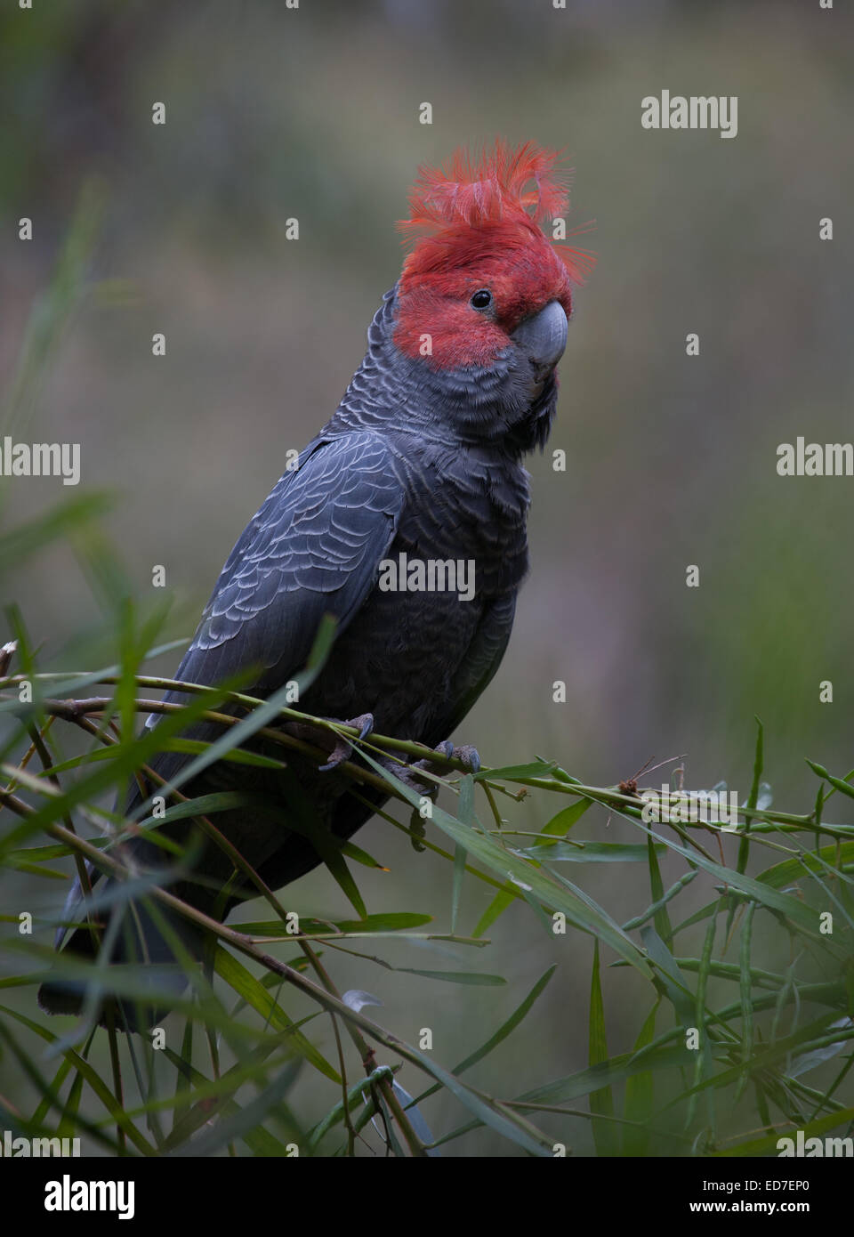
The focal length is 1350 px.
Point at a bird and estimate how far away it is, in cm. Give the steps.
Pixel: (359, 522)
Opposite edges: (137, 1023), (558, 157)
Size in pixels = √((558 - 137)² + (1023 - 157)²) = 963 px
Actual size ≈ 33.0 cm
Distance = focal length × actual size / size in pixels = 1350 × 33.0 / 963 = 46.3 cm
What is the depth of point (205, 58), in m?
0.62
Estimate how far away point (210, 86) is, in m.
0.64
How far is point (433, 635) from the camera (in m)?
0.45
